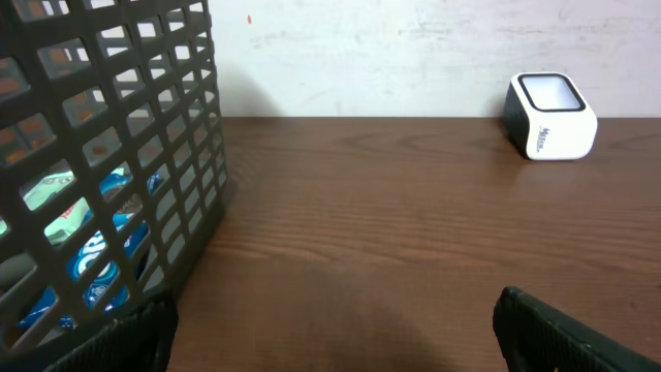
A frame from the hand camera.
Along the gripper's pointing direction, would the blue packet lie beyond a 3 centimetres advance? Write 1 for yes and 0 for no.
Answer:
1
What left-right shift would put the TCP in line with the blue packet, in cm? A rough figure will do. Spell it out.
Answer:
thirteen centimetres to the left
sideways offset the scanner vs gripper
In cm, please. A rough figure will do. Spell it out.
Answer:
twenty-eight centimetres to the right
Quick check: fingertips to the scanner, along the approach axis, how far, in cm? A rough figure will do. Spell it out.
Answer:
thirty-five centimetres
